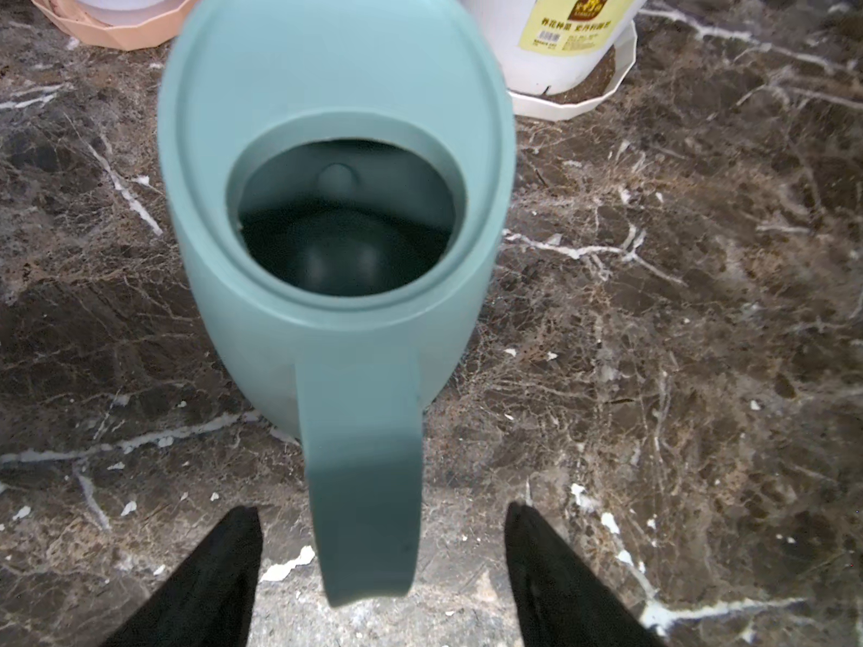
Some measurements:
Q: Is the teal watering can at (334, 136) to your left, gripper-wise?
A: yes
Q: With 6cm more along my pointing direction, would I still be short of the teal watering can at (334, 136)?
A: no
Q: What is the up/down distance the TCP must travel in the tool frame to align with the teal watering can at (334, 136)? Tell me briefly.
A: 8cm up.
